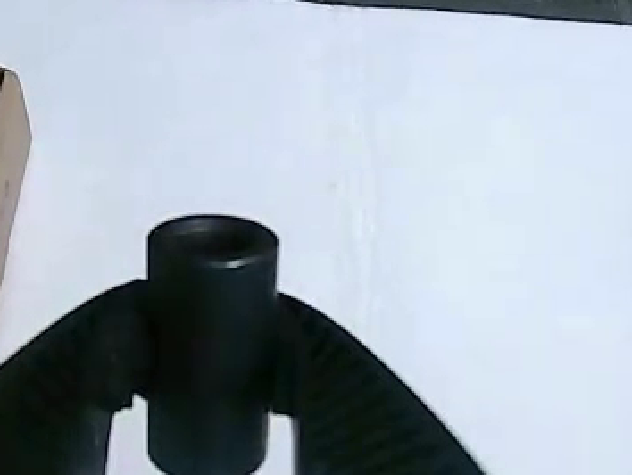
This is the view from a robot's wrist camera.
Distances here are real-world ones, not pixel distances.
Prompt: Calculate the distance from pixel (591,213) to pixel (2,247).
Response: 25.0 centimetres

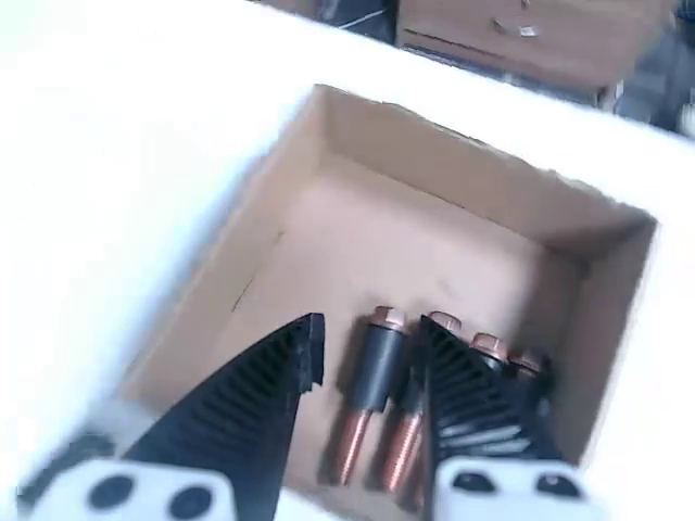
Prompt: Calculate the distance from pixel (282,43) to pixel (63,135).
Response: 13.2 centimetres

